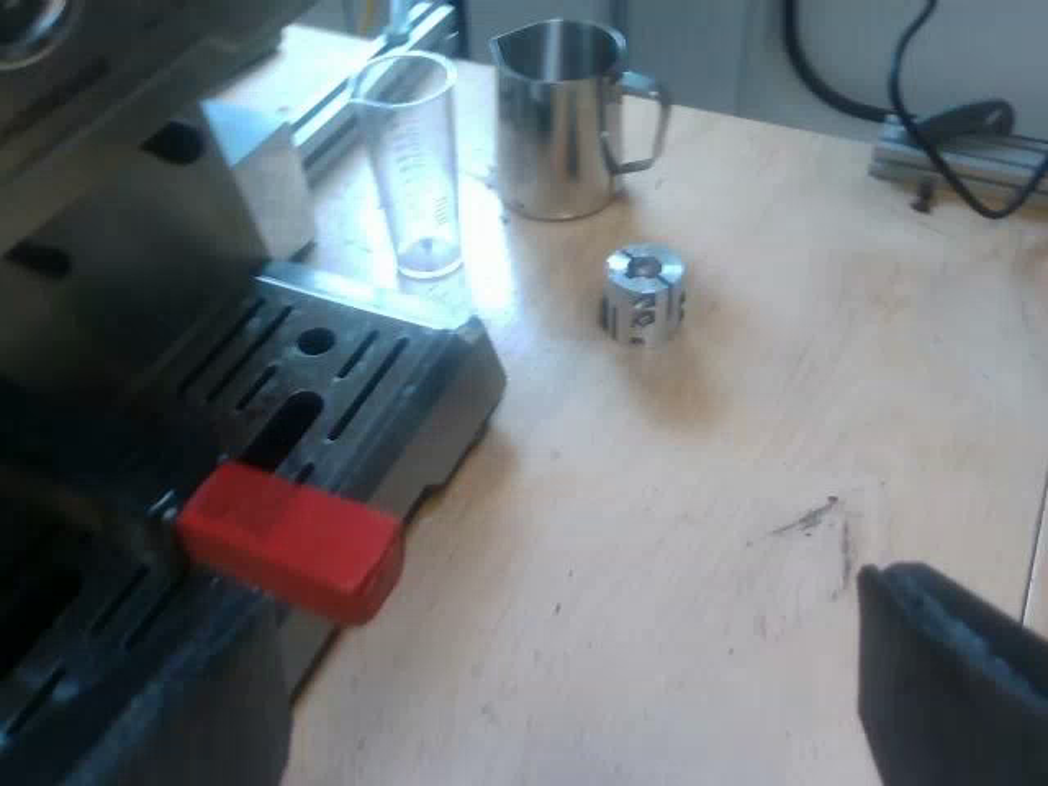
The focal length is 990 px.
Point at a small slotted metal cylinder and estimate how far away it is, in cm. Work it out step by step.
Location: (642, 295)
Opposite edges: (639, 344), (649, 245)
Span in the image = sqrt((649 - 639)^2 + (344 - 245)^2) = 100 px
Real span: about 5.2 cm
Depth = focal length * real span / span in the image = 990 * 5.2 / 100 = 51.5 cm
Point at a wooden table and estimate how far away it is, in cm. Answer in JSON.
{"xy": [737, 492], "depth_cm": 45.9}
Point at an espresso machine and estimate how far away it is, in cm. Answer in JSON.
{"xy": [328, 393], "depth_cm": 43.5}
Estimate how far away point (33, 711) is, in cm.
34.4
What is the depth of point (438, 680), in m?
0.403
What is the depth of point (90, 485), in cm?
22.5
